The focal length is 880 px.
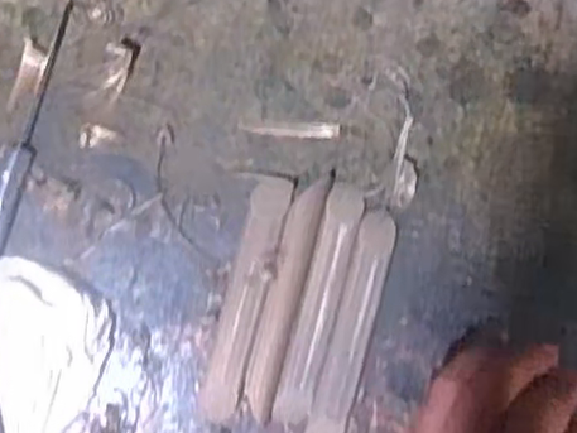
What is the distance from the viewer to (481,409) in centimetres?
36.9

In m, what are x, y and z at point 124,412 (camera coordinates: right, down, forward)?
(-0.080, 0.095, 0.423)

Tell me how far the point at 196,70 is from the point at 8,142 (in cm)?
9.8

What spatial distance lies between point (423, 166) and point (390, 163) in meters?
0.02

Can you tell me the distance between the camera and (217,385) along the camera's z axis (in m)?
0.42

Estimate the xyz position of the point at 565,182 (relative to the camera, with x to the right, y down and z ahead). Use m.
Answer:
(0.136, -0.017, 0.437)

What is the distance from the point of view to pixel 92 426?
0.42 meters

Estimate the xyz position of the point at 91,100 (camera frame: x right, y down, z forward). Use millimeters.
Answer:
(-96, -57, 426)

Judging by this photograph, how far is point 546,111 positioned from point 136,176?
0.668ft

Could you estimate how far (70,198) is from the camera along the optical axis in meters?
0.42

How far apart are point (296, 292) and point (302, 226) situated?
3.1 cm

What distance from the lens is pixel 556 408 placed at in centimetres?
37.1

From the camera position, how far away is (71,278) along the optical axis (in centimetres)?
42.0

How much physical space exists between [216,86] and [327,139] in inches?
2.39

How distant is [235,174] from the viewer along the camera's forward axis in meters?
0.43

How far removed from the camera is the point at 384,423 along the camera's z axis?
0.43m

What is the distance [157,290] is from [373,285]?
10.5 cm

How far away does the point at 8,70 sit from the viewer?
0.43 meters
